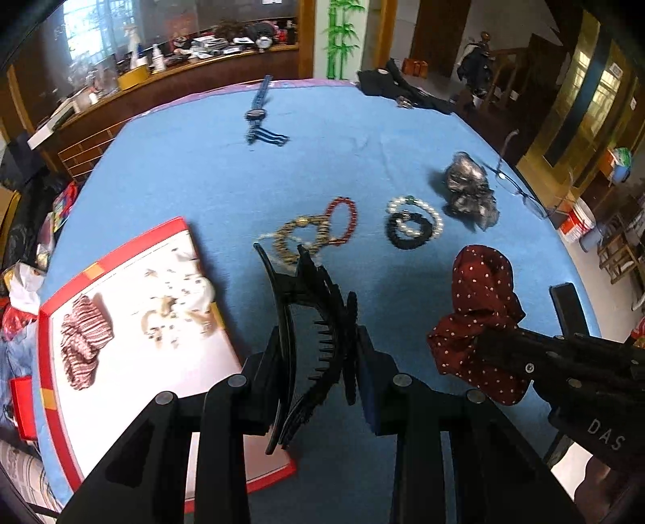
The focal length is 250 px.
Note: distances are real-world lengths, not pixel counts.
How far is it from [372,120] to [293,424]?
50.0 centimetres

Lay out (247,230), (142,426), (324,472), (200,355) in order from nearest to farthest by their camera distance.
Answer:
(142,426) < (324,472) < (200,355) < (247,230)

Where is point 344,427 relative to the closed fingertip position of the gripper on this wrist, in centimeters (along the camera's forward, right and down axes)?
(4.2, 2.0, 9.4)

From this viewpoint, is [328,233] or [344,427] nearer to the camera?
[344,427]

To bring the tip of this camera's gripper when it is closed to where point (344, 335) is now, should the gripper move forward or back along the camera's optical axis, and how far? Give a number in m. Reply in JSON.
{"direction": "back", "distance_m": 0.019}

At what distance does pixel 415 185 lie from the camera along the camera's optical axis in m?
0.319

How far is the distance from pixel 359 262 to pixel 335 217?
64 millimetres

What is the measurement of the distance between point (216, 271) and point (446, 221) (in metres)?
0.282

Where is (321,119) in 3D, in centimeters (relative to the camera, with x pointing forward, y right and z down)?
(40.5, 0.3, -28.4)

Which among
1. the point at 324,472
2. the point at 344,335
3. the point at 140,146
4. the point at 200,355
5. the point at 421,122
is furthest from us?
the point at 421,122

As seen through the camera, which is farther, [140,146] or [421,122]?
[421,122]

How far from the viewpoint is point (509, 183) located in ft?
1.159

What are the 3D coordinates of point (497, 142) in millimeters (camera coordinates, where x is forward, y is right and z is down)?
(1705, 1722, -1236)

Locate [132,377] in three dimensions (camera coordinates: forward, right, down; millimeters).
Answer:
(170, -180, 103)

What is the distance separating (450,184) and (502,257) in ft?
0.647

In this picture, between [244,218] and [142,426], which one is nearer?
[142,426]

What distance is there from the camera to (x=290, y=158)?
33.5 centimetres

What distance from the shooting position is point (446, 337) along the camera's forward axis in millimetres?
121

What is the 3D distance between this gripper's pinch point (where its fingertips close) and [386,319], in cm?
11.1

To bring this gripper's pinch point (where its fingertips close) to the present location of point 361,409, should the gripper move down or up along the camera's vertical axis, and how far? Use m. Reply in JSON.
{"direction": "down", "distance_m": 0.081}

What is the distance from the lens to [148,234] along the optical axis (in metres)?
0.220

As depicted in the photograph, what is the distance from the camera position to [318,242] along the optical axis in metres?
0.261

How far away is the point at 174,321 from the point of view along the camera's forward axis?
0.177 m

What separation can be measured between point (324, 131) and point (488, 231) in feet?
1.012

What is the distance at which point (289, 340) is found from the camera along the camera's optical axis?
106 mm

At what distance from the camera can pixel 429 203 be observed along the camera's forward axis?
30.3 centimetres

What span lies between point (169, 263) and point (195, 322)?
0.058m
